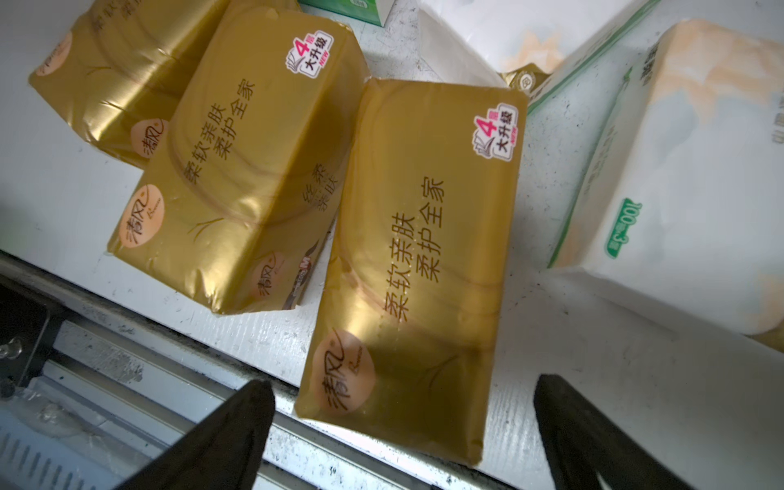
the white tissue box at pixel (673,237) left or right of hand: right
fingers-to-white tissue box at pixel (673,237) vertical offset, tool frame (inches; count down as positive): -1.3
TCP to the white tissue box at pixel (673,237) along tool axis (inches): 2.0
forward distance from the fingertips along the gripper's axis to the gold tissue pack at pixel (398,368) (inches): 0.6
